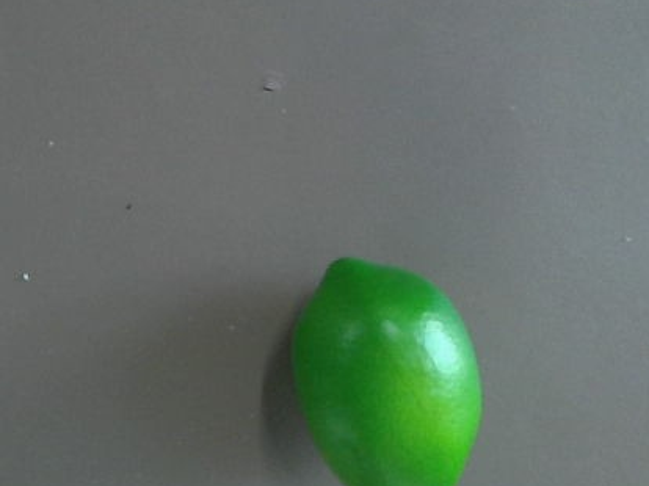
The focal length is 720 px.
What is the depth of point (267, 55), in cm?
23.7
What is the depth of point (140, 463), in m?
0.24
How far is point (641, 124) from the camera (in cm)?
24.0
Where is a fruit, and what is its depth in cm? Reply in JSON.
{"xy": [386, 383], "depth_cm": 19.2}
